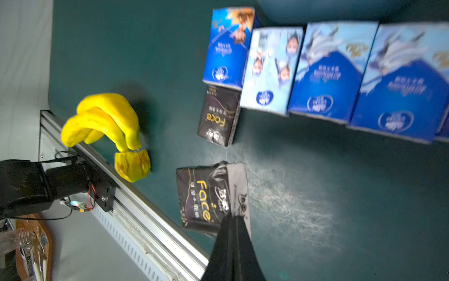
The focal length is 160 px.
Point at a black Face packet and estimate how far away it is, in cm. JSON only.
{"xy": [212, 187], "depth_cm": 10.0}
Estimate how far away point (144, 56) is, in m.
0.280
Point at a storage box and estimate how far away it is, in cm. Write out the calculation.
Pixel: (272, 63)
Opposite edges: (247, 62), (294, 71)
Span in the image = √((294 − 247)² + (71 − 62)²) = 48 px
Actual span ≈ 5.0 cm
Distance from the camera = focal length × actual span ÷ span in the image = 160 × 5.0 ÷ 48 = 16.7 cm
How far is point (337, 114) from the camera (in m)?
0.138
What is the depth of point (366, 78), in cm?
12.9
